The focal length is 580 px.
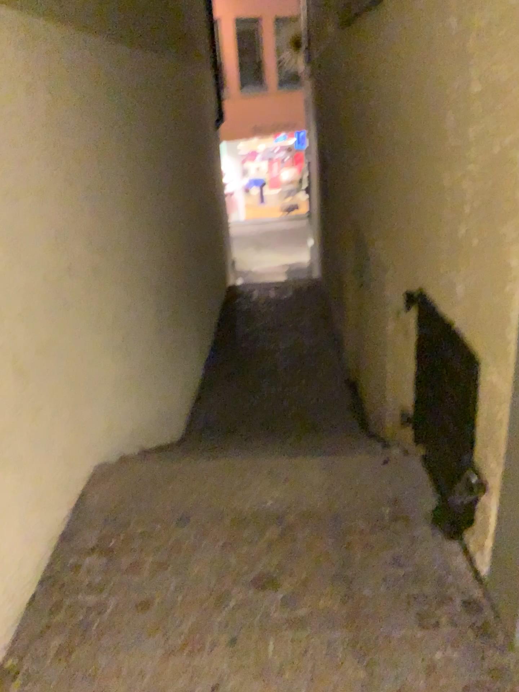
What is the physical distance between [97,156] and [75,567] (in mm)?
1720

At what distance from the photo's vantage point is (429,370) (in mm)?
2170

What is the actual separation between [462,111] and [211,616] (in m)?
1.57

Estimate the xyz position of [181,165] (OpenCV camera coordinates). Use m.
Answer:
(-0.64, -1.44, 4.78)

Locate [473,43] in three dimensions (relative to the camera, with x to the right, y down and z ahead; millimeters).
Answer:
(549, -755, 1474)

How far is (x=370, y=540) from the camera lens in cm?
186

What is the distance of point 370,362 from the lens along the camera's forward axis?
3904 mm

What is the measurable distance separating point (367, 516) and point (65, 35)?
2162 mm

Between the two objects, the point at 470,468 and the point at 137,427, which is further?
the point at 137,427

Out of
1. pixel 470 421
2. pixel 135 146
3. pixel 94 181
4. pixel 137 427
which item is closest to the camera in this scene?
pixel 470 421

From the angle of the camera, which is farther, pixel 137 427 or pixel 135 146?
pixel 135 146

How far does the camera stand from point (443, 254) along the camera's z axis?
6.17 ft

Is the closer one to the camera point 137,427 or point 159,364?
point 137,427

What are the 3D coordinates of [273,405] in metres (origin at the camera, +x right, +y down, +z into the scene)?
(0.11, 0.51, 4.42)

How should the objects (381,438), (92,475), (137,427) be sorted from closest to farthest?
(92,475) < (137,427) < (381,438)

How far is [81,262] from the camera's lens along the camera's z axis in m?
2.33

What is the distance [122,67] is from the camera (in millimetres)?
3055

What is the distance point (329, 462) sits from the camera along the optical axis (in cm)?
231

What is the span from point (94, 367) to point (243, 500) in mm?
855

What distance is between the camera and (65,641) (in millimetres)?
1592

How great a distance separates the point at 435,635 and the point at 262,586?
0.50 meters

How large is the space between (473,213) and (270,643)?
4.19 ft

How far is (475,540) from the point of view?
1729 mm
